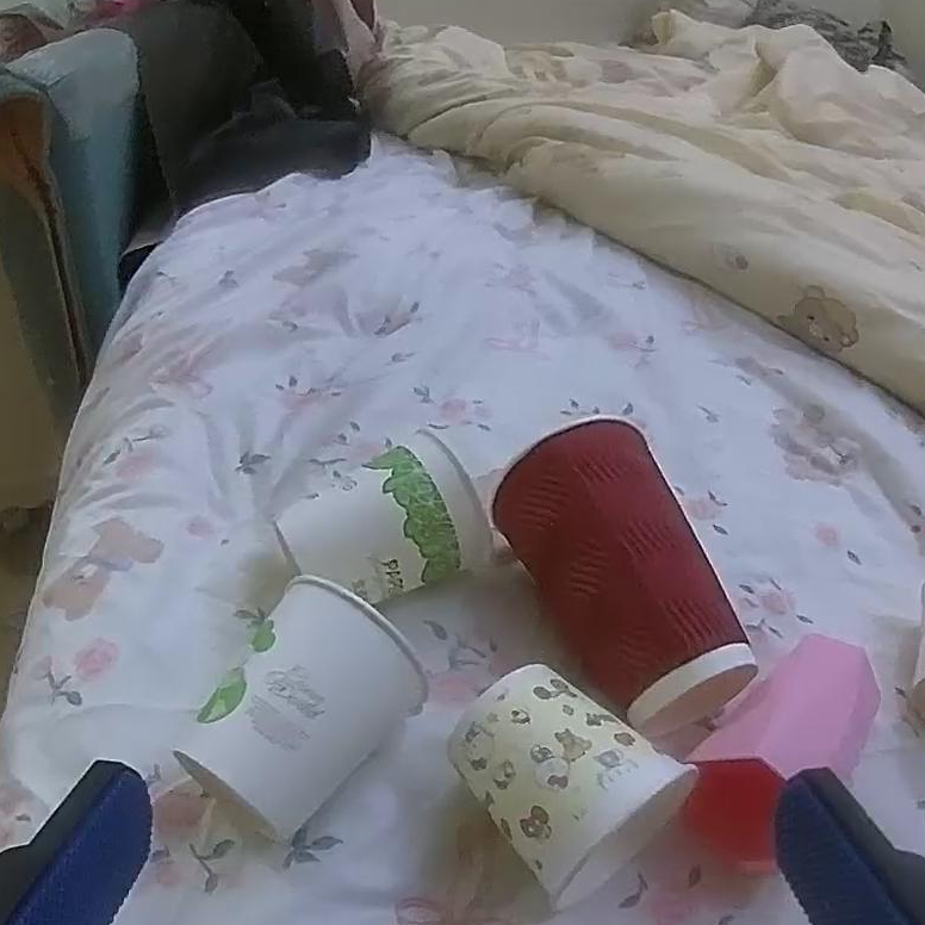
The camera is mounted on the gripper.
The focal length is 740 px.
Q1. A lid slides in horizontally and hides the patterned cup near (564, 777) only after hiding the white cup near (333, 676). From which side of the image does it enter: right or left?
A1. Left

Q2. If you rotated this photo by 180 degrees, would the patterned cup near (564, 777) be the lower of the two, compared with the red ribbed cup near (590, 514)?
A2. No

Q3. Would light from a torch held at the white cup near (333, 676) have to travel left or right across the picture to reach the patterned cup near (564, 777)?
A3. Right

